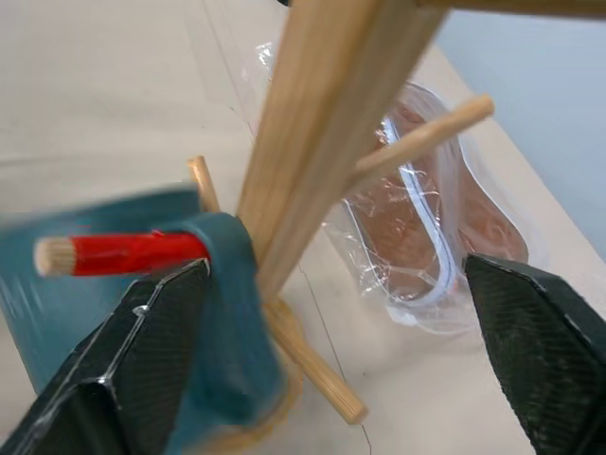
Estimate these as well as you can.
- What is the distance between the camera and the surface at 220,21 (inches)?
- 18.4in
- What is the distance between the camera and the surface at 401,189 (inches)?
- 11.6in
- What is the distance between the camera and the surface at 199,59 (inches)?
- 16.6in
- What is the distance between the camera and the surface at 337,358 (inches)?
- 11.1in
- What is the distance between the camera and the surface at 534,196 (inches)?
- 17.9in
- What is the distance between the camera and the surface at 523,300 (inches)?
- 3.0in
